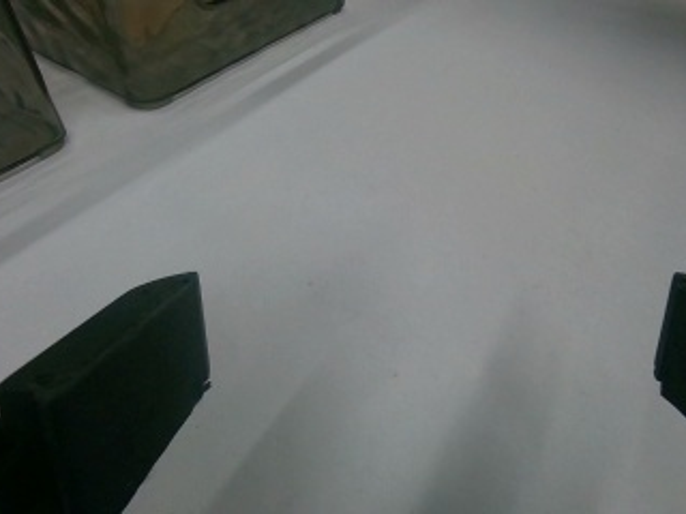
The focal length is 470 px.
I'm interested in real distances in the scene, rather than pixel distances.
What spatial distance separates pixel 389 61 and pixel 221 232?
0.470ft

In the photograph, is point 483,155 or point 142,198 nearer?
point 142,198

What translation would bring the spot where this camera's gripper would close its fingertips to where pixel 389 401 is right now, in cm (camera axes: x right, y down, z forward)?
(-0.8, 3.3, 1.8)

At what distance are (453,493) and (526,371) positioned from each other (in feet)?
0.145

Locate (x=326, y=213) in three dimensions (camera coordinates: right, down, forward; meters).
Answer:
(-0.005, -0.016, 0.174)

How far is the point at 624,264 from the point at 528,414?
0.264 ft

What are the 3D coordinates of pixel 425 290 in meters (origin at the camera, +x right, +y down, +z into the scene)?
(0.028, 0.011, 0.155)

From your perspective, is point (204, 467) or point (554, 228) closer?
point (204, 467)

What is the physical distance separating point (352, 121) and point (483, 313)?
0.356ft

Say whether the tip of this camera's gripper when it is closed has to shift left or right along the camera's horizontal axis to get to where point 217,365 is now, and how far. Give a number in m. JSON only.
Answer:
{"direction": "left", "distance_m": 0.055}

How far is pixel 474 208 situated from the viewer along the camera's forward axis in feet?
0.597

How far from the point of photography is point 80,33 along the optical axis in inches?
7.37

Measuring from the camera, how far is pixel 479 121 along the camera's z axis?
220mm

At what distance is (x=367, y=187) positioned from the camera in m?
0.184

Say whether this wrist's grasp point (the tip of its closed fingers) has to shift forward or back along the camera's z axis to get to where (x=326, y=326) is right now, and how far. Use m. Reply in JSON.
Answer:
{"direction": "forward", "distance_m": 0.032}

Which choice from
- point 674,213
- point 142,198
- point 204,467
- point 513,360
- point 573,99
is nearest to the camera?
point 204,467

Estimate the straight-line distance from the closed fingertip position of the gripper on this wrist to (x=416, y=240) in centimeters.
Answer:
5.9

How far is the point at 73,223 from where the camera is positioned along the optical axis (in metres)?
0.161

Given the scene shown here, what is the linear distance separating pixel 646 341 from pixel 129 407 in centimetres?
15.6

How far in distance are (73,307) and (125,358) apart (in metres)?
0.089

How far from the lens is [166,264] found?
15.4cm

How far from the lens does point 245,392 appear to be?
0.129 metres

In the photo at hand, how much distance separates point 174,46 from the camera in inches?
7.62

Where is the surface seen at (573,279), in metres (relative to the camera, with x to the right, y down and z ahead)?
(0.085, 0.008, 0.164)

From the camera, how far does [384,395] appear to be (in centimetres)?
13.1

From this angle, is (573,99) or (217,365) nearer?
(217,365)

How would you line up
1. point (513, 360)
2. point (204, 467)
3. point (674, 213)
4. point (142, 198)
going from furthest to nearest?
point (674, 213) → point (142, 198) → point (513, 360) → point (204, 467)
